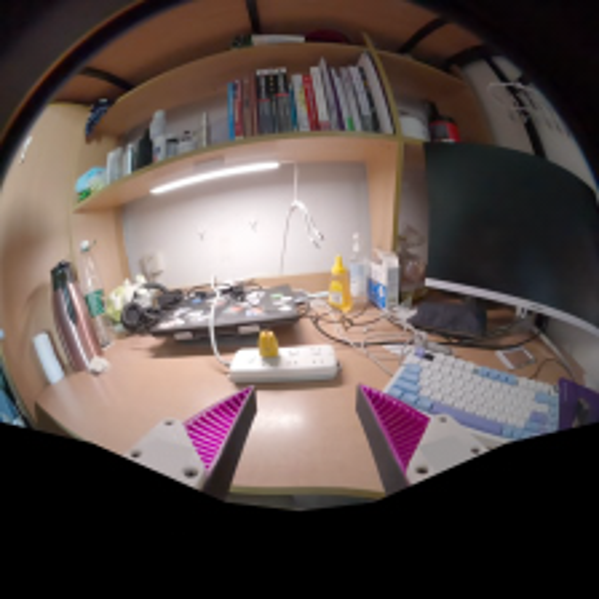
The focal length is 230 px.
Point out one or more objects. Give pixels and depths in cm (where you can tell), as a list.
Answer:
- wooden desk (161, 402): 31.9 cm
- yellow charger (268, 343): 38.5 cm
- white power strip (284, 365): 37.3 cm
- keyboard (488, 394): 22.1 cm
- bookshelf (282, 108): 43.5 cm
- dark monitor (509, 228)

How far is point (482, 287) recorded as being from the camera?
15.53 inches

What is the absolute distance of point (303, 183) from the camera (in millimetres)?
817

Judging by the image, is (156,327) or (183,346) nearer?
(156,327)

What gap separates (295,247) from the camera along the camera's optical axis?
0.897 m

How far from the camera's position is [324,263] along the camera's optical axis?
927 millimetres

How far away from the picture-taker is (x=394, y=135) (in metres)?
0.418

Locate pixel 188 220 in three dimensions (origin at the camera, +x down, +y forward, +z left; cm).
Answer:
(-31.4, 82.8, 44.7)

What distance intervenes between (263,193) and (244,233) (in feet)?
0.565

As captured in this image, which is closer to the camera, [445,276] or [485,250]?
[485,250]

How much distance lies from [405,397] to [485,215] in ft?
1.346

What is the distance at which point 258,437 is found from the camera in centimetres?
26.5

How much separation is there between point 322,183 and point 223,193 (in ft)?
1.260

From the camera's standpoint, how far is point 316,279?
30.07 inches

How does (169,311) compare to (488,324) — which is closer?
(488,324)

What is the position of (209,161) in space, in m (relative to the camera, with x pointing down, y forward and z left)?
(-0.346, 0.484, 0.227)

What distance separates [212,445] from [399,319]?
1.701 feet

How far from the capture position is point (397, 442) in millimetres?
84
